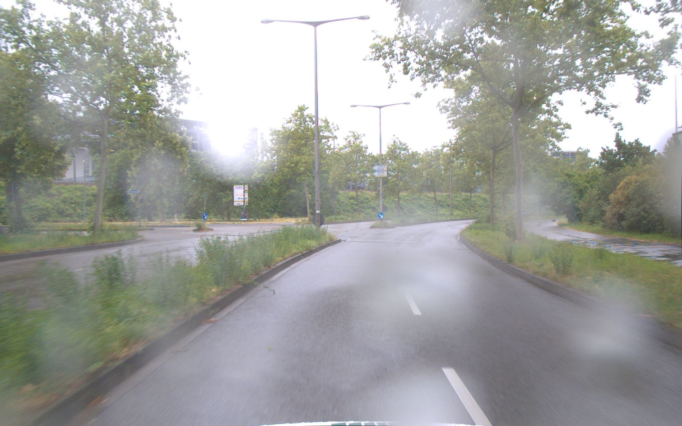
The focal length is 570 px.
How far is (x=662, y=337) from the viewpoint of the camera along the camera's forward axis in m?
7.43

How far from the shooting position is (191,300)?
7627mm

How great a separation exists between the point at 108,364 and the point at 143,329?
3.70ft

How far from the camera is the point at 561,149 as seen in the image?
35191mm

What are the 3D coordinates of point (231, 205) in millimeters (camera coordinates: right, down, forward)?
(-13152, -436, 65247)

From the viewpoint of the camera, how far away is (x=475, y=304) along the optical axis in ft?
32.6

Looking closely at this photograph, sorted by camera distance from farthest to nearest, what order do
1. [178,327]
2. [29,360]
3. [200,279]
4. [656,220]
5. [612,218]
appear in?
[612,218]
[656,220]
[200,279]
[178,327]
[29,360]

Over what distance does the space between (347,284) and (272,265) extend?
2.20 metres

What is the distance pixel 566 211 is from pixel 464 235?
21.3 metres

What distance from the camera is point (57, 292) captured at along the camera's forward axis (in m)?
6.90

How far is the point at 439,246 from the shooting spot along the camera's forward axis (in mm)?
26686

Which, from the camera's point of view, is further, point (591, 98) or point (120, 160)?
point (120, 160)

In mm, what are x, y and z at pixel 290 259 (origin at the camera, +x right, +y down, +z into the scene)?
(-1638, 1377, 16573)

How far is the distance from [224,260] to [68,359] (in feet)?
18.6

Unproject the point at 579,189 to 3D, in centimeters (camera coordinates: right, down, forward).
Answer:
(1926, -161, 4745)

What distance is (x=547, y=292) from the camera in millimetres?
11535

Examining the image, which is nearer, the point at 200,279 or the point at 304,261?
the point at 200,279

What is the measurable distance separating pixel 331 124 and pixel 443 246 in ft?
107

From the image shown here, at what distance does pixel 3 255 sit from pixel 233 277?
9.73 m

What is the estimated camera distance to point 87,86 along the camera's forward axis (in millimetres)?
22473

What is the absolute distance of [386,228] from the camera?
159ft

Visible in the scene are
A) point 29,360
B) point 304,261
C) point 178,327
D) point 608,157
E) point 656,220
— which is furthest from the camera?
point 608,157

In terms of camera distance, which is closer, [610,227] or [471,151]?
[610,227]
